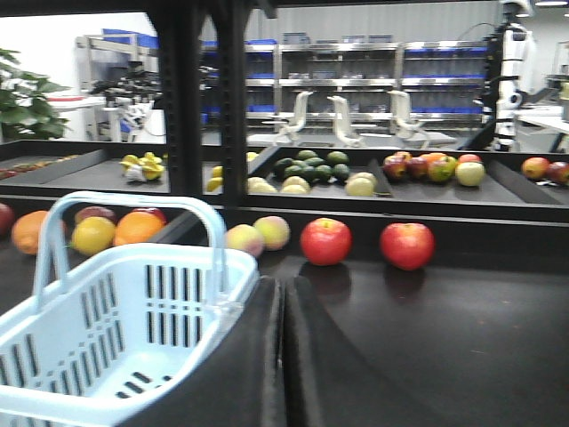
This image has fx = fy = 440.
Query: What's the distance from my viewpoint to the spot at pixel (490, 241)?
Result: Somewhere near 91.1 cm.
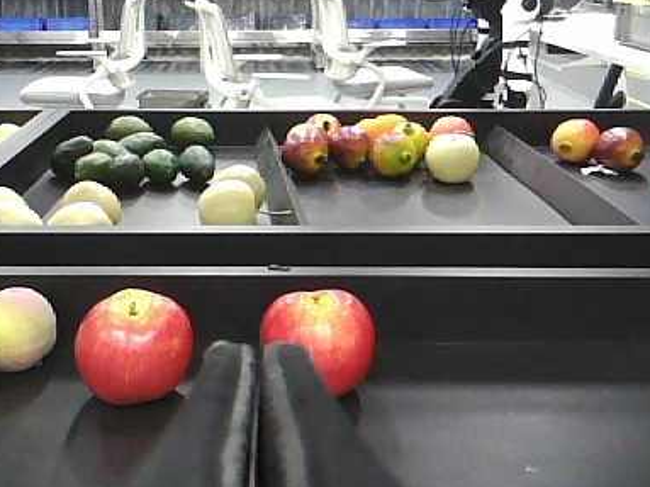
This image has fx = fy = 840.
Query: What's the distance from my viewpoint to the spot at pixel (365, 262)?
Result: Somewhere near 92.0 cm.
